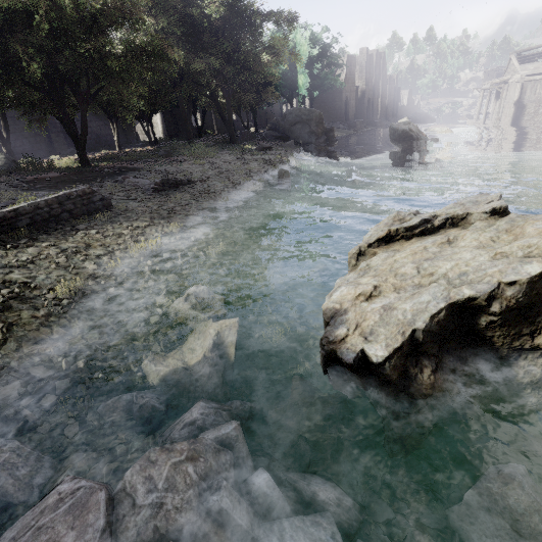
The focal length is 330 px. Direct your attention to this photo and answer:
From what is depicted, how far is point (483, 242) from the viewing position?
3.91 metres

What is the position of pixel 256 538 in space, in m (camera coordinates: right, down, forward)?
(-0.12, 2.32, 2.88)

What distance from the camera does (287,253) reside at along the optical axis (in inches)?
336

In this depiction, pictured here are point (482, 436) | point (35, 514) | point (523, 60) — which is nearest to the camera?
point (35, 514)

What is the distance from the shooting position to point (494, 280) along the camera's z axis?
3.17 metres

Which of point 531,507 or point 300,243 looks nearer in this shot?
point 531,507

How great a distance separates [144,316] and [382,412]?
13.2ft

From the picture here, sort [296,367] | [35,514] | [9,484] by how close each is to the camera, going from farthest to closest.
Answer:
[296,367] > [9,484] > [35,514]

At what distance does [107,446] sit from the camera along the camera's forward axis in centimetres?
379

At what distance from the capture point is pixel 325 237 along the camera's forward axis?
988 centimetres

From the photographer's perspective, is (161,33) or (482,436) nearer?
(482,436)

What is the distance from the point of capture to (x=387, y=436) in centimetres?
378

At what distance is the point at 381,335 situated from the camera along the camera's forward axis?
3.30 m

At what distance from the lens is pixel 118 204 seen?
384 inches

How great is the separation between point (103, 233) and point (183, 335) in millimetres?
4088

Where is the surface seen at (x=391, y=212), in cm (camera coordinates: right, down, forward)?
(464, -224, 1246)

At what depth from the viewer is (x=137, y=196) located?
418 inches

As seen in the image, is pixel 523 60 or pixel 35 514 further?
pixel 523 60

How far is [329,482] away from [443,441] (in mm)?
1675

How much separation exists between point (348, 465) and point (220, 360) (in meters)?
2.09

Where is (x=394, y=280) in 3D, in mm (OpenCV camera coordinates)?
(1496, 109, 3929)

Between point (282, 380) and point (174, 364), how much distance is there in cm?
160

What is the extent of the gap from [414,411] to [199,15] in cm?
2415
